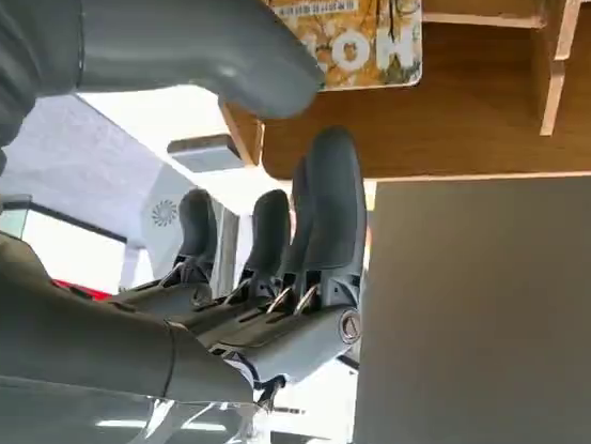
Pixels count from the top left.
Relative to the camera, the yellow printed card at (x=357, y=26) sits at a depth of 120 mm.
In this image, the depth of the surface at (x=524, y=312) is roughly 244 mm.
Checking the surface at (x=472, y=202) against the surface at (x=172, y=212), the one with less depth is the surface at (x=472, y=202).
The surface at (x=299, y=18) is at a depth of 124 mm.
